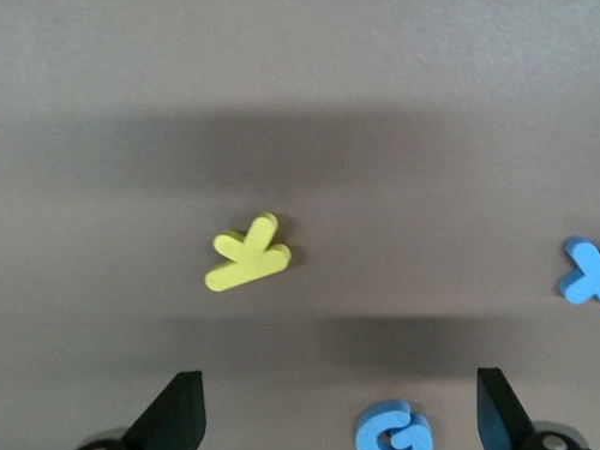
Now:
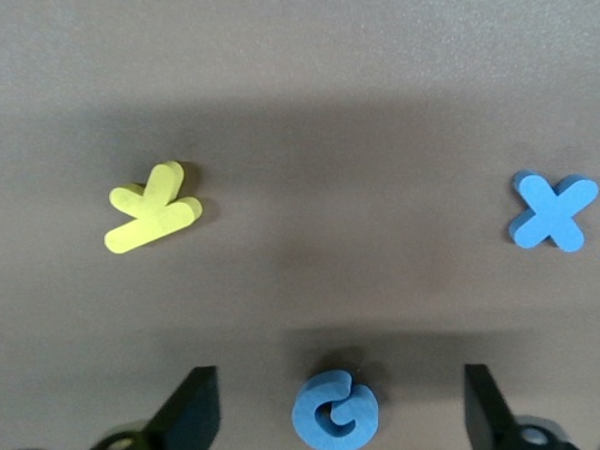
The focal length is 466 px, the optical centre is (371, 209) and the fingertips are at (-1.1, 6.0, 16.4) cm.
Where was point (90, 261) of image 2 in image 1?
[188, 295]
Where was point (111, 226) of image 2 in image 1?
[212, 267]
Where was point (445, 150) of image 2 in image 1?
[508, 214]
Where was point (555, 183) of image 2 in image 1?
out of view
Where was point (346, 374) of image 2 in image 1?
[406, 404]
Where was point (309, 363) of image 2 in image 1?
[373, 392]
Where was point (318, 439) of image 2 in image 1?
out of view
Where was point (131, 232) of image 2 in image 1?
[229, 273]
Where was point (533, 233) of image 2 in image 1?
[581, 291]
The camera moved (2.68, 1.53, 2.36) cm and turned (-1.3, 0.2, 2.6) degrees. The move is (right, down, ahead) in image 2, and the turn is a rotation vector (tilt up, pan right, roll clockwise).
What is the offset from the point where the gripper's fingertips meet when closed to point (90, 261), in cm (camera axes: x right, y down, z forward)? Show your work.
In image 1: (188, 295)
Lens distortion: small
Without the rotation = (188, 295) rotated by (1.3, -0.2, -2.6) degrees = (191, 292)
Parallax in x = 191 − 90 = 101 px
Pixels from centre = 191 − 371 = -180 px
Depth = (focal length × move right − pixels from centre × move ahead) ÷ parallax = (466 × 2.68 − (-180) × 2.36) ÷ 101 = (1248.88 − (-424.8)) ÷ 101 = 1673.68 ÷ 101 = 16.6 cm
Right of the camera = (x − centre x) × depth ÷ focal length = (90 − 371) × 16.6 ÷ 466 = -10.0 cm
Down from the camera = (y − centre y) × depth ÷ focal length = (261 − 209) × 16.6 ÷ 466 = 1.9 cm
Offset = (right, down, depth) − fingertips = (-10.0, 1.9, 16.6) − (-1.1, 6.0, 16.4) = (-8.9, -4.1, 0.2) cm
Between the fingers? no
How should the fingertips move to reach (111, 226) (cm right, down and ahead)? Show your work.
In image 1: (212, 267)
Lens distortion: small
Without the rotation = (212, 267) rotated by (1.3, -0.2, -2.6) degrees = (213, 264)
Parallax in x = 213 − 111 = 102 px
Pixels from centre = 213 − 371 = -158 px
Depth = (focal length × move right − pixels from centre × move ahead) ÷ parallax = (466 × 2.68 − (-158) × 2.36) ÷ 102 = (1248.88 − (-372.88)) ÷ 102 = 1621.76 ÷ 102 = 15.9 cm
Right of the camera = (x − centre x) × depth ÷ focal length = (111 − 371) × 15.9 ÷ 466 = -8.9 cm
Down from the camera = (y − centre y) × depth ÷ focal length = (226 − 209) × 15.9 ÷ 466 = 0.6 cm
Offset = (right, down, depth) − fingertips = (-8.9, 0.6, 15.9) − (-1.1, 6.0, 16.4) = (-7.8, -5.4, -0.5) cm
Between the fingers? no
